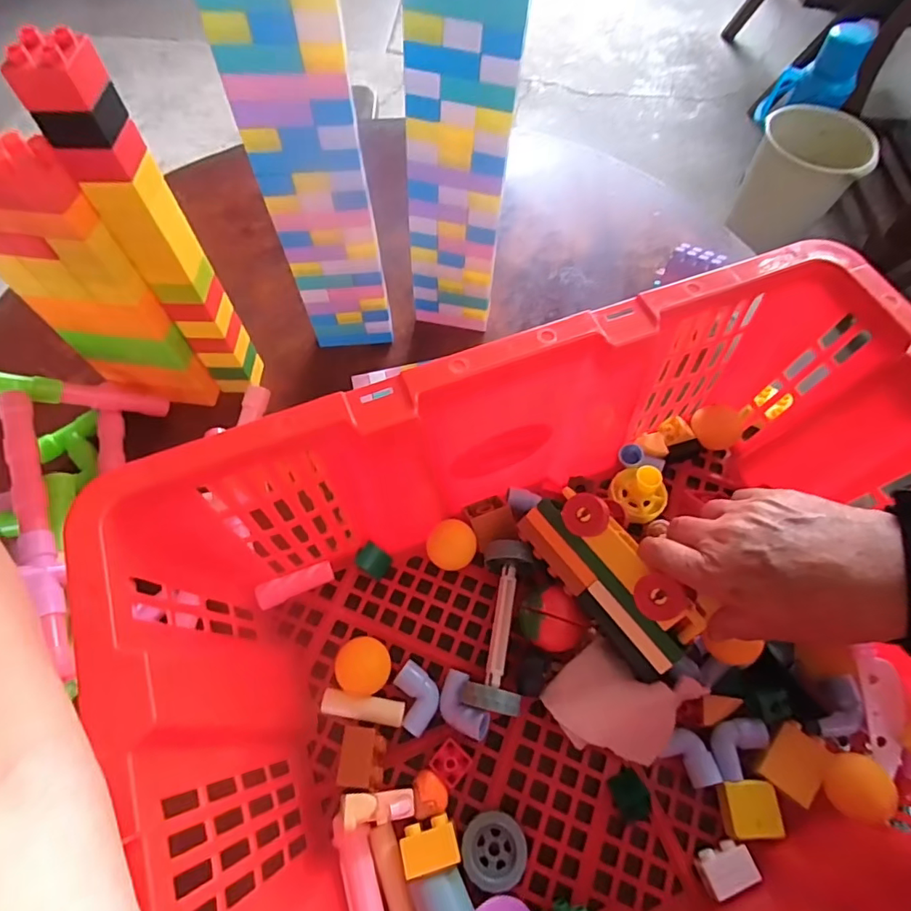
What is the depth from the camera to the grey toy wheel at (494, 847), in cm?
31.2
